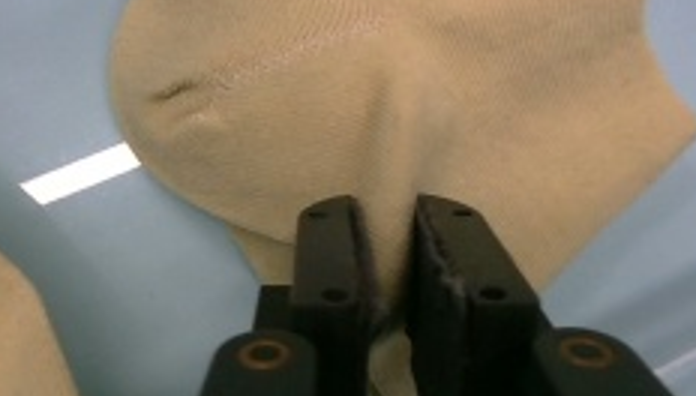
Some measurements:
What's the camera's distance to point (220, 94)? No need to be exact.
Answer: 96 millimetres.
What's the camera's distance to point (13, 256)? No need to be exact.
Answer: 114 millimetres.
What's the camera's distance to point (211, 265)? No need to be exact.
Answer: 119 millimetres.
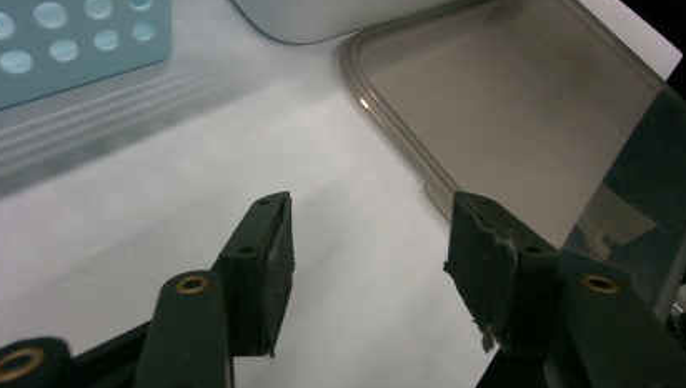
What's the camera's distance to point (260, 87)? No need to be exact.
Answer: 184 millimetres.
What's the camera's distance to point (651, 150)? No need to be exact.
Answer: 291 millimetres.
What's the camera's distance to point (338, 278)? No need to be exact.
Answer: 152 millimetres.
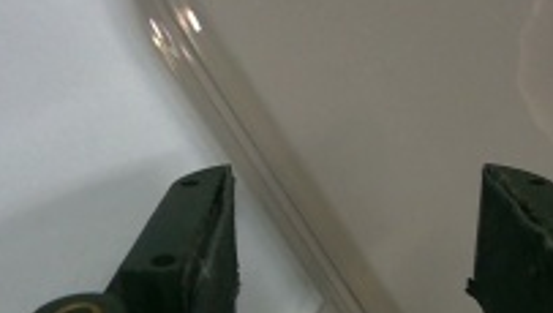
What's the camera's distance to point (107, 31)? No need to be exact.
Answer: 118 millimetres.
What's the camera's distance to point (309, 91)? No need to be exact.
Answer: 133 millimetres.
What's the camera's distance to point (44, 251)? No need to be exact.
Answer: 99 millimetres.
